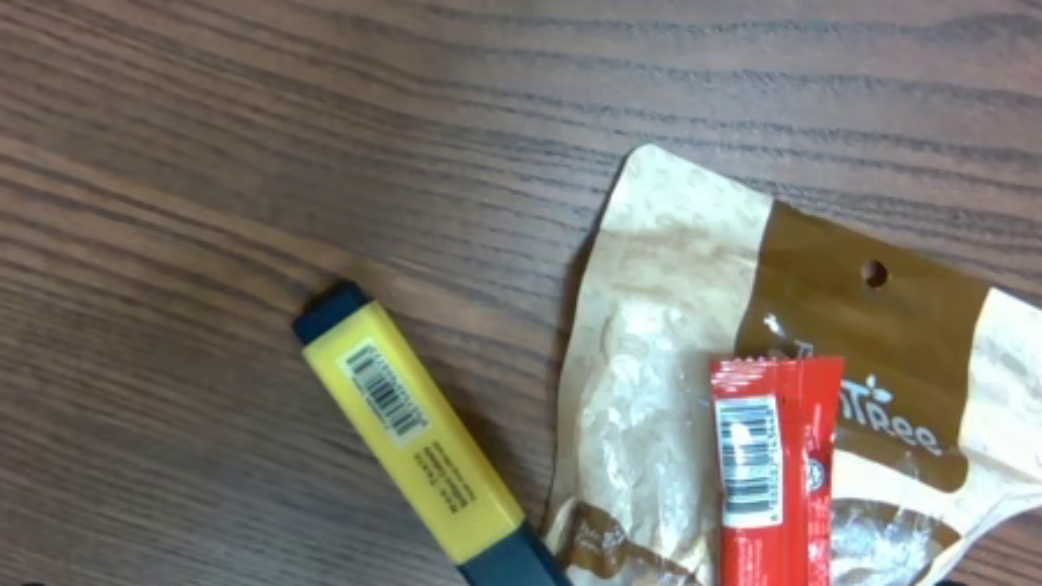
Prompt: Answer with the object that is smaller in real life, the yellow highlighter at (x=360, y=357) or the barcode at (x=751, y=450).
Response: The barcode.

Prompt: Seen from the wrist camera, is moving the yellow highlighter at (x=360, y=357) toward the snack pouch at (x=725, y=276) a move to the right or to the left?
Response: Right.

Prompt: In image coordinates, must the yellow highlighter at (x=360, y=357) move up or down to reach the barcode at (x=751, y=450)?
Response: Down.

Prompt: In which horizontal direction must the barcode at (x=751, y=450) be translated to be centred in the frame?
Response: Left.

